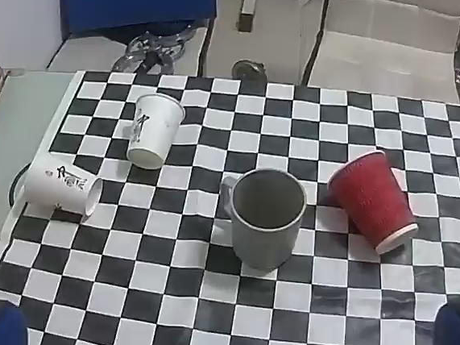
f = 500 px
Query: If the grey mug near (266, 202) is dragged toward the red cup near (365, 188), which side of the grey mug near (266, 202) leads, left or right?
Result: right
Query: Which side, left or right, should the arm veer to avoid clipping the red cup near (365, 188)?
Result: left
